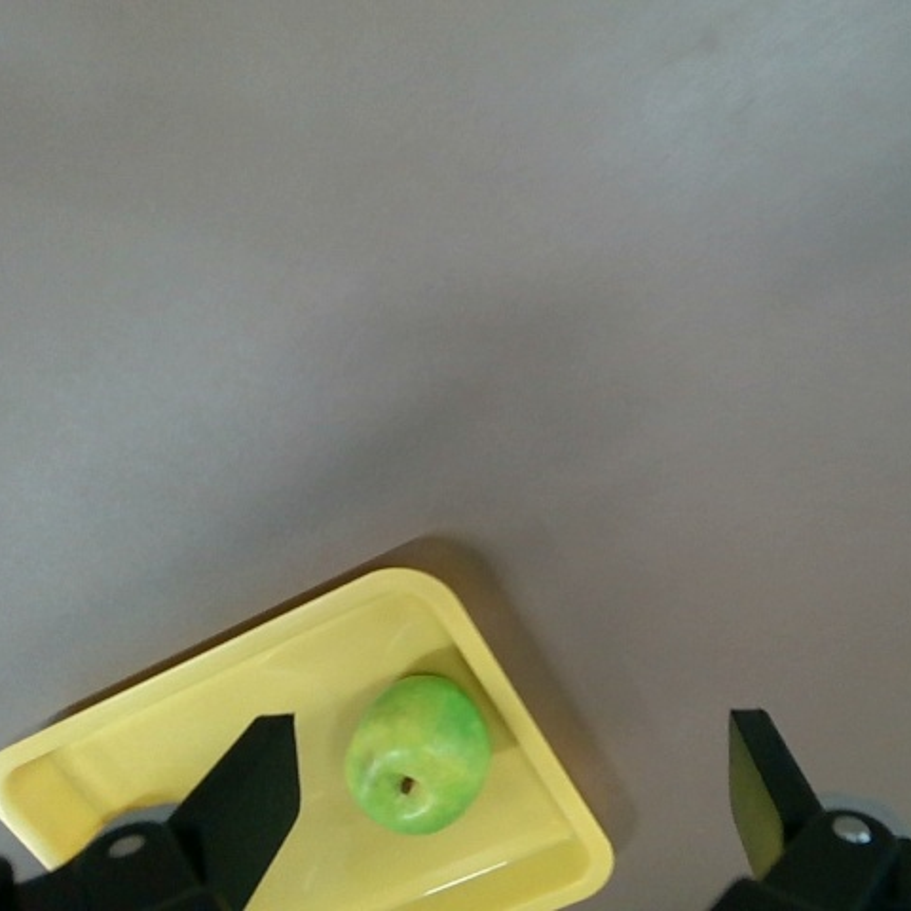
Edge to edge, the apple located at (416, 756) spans 8.1 centimeters.
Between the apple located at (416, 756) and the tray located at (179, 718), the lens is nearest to the apple.
